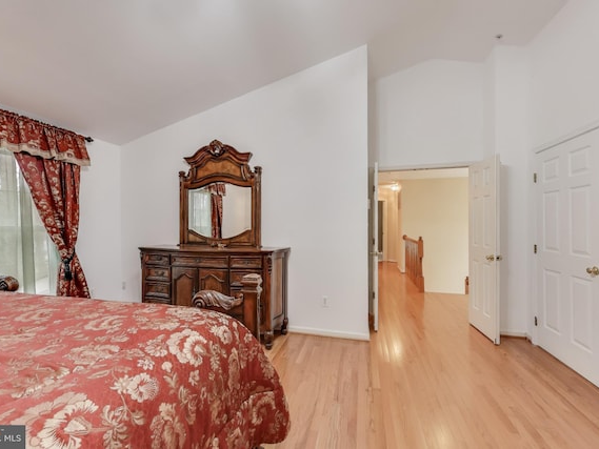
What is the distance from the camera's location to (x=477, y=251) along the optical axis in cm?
352

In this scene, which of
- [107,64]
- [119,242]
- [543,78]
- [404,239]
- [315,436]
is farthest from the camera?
[404,239]

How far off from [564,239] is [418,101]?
7.11 feet

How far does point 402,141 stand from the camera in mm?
3844

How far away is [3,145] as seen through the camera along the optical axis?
2533mm

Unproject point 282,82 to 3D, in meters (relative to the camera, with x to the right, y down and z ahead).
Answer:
(-0.20, -1.62, 3.40)

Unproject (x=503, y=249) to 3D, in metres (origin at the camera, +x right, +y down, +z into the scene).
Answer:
(2.22, 0.28, 3.35)

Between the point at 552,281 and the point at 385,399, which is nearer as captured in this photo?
the point at 385,399

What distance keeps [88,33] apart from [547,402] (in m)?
4.10

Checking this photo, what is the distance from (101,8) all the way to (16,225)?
2142 mm

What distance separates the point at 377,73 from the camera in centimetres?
382

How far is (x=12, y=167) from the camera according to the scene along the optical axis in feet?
8.91

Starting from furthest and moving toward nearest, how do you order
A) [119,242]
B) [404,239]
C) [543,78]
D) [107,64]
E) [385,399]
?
[404,239]
[119,242]
[543,78]
[107,64]
[385,399]

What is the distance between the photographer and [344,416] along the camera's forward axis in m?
1.85

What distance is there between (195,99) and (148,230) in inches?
69.2

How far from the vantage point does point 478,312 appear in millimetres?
3459

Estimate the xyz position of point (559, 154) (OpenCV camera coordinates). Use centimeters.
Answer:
(231, -63, 274)

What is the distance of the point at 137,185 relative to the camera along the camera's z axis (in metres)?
3.87

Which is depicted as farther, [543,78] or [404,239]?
[404,239]

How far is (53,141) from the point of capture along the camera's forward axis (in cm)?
299

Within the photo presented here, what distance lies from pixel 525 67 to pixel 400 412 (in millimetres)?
3675

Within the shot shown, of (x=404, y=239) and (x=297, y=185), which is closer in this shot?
(x=297, y=185)

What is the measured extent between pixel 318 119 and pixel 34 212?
308 cm
